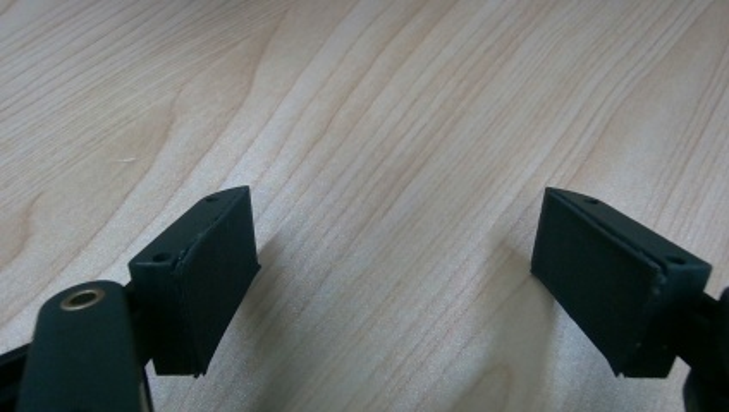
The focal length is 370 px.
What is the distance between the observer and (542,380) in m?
0.090

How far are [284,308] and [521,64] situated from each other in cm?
11.8

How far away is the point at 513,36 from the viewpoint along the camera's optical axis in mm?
143

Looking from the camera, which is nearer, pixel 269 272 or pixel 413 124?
pixel 269 272

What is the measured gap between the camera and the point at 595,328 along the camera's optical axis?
0.072 meters

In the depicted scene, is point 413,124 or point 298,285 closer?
point 298,285

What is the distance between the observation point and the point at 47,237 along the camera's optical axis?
4.19 inches

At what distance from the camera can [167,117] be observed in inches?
4.95

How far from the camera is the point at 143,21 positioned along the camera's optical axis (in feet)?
0.483

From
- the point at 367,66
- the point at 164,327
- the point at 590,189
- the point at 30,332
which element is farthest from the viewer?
the point at 367,66

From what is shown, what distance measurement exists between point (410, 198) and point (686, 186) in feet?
0.281

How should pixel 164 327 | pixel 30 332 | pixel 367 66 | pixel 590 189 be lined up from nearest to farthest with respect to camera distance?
pixel 164 327
pixel 30 332
pixel 590 189
pixel 367 66

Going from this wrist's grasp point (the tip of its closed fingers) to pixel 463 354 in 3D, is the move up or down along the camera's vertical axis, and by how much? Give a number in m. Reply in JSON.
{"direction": "down", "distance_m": 0.030}

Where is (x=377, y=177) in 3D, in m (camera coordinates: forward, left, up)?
(0.115, -0.004, 0.009)

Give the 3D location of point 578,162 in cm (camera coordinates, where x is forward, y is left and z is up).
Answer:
(11.8, -6.8, 1.4)

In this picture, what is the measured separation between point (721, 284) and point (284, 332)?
0.385 ft

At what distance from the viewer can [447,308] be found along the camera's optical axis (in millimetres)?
98

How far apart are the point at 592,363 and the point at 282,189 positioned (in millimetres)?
95

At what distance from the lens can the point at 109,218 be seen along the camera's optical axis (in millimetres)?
109

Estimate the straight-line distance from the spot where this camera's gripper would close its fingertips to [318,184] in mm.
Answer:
27

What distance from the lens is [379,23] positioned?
146mm

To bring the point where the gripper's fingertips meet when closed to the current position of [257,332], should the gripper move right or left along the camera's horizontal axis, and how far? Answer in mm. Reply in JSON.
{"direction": "left", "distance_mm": 37}

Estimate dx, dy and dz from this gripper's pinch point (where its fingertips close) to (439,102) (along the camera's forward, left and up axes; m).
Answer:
(0.015, -0.016, 0.043)

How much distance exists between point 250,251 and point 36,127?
0.322 ft

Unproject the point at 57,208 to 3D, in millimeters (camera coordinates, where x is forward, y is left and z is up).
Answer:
(111, 92, -1)

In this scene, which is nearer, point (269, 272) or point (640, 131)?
point (269, 272)

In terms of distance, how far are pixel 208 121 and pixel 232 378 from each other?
3.20 inches
